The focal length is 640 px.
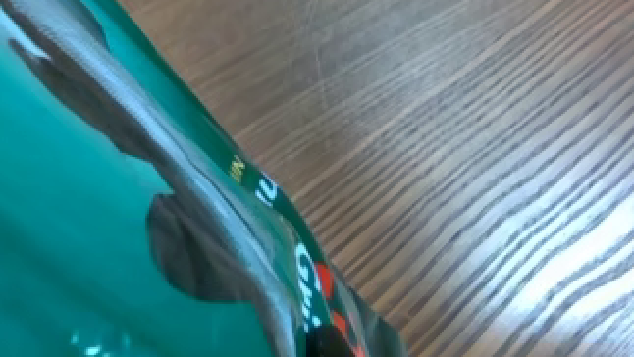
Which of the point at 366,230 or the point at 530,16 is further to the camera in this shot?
the point at 530,16

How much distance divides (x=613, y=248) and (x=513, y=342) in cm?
7.6

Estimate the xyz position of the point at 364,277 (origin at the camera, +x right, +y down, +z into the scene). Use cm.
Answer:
(2.0, 4.3, 28.2)

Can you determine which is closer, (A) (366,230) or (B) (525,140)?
(A) (366,230)

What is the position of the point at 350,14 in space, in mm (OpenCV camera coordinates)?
(15, -75, 286)

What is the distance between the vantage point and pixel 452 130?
30.2 cm

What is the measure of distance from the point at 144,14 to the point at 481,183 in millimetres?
171

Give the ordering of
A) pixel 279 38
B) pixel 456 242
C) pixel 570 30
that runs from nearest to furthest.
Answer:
pixel 279 38 < pixel 456 242 < pixel 570 30

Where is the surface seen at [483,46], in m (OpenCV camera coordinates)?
(0.081, -0.065, 0.311)

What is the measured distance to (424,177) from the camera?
0.295 meters

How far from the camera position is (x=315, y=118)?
0.277 metres

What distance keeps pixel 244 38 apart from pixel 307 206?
7.7 cm

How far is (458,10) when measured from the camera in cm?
30.7

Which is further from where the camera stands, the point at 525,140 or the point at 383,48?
the point at 525,140

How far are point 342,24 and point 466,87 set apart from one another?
0.068 meters

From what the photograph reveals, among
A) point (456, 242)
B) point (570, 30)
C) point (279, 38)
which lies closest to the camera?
point (279, 38)

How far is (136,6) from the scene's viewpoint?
0.252 m

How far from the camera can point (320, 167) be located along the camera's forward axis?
27.7cm

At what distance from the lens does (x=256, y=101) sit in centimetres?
26.8

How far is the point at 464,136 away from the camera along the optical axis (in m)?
0.304

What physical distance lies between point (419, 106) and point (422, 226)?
0.055 m

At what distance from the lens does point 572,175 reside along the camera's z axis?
0.326 metres

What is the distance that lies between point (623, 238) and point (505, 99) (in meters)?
0.097
